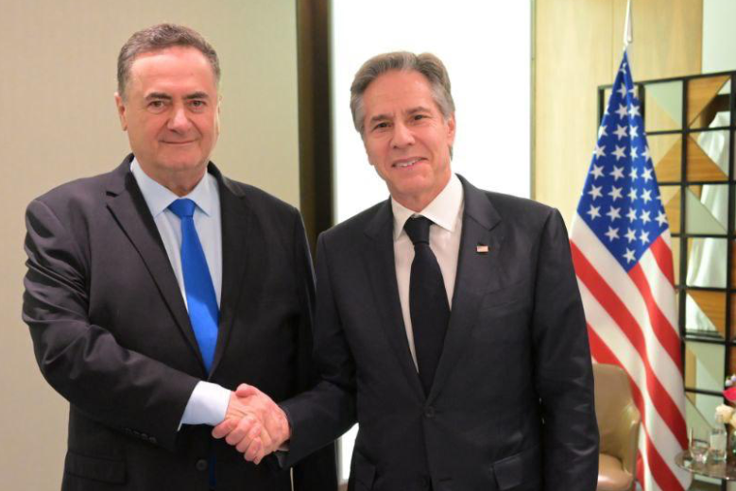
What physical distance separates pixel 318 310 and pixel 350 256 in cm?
14

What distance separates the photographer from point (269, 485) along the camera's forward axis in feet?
6.38

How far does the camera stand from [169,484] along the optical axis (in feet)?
6.01

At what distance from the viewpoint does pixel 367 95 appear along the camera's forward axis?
1907mm

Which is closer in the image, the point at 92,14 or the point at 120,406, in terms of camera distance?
the point at 120,406

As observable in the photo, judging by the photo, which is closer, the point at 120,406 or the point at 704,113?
the point at 120,406

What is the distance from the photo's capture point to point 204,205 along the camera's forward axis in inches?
79.3

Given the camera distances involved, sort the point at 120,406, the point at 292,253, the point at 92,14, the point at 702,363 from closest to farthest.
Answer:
the point at 120,406
the point at 292,253
the point at 92,14
the point at 702,363

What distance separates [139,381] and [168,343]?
15cm

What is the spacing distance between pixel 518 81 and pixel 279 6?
1.71 m

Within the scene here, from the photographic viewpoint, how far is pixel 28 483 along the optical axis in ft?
13.5

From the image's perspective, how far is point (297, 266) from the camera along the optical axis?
2074 mm

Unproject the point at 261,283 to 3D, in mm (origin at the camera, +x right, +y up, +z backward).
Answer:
(-225, -81, -1982)

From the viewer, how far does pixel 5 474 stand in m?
4.05

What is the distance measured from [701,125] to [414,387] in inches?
145

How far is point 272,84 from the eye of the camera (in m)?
4.84

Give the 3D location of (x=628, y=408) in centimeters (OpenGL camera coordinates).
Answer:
(121, -76, -436)

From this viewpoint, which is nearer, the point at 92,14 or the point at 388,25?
the point at 92,14

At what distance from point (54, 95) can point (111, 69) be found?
0.30 metres

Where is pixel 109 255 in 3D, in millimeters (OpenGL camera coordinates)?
(-515, -20, -1866)

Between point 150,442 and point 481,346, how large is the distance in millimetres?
671

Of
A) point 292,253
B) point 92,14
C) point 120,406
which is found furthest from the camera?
point 92,14

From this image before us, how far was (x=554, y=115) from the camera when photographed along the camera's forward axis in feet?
19.1
